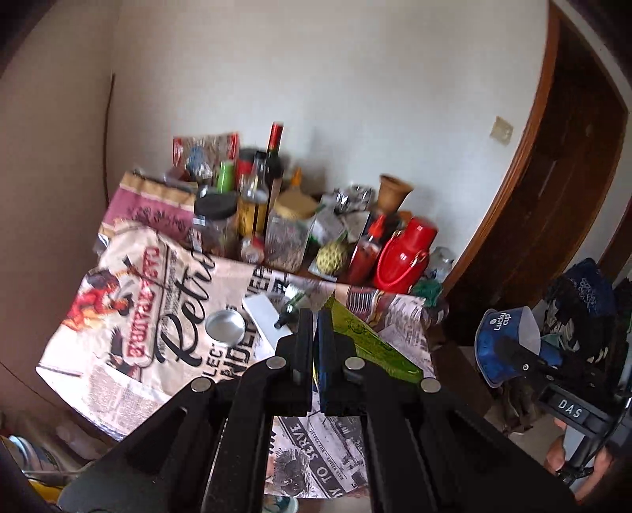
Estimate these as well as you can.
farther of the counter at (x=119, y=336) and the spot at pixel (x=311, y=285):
the spot at pixel (x=311, y=285)
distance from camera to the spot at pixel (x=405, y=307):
20.3 inches
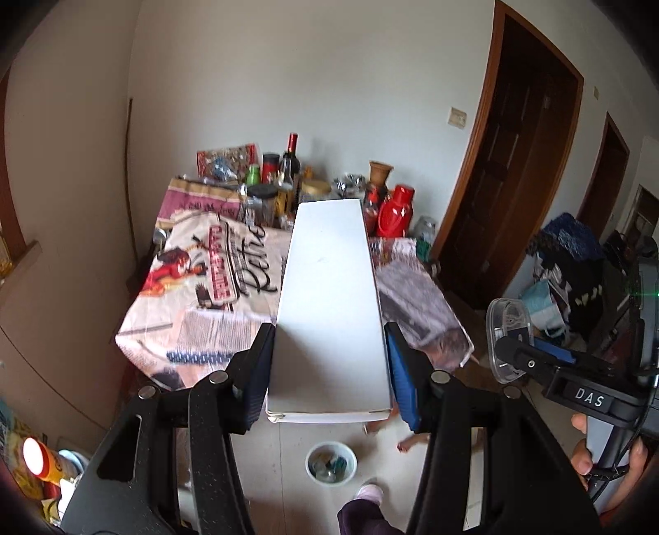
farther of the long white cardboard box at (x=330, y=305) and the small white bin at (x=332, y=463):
the small white bin
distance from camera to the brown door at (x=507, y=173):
56.4 inches
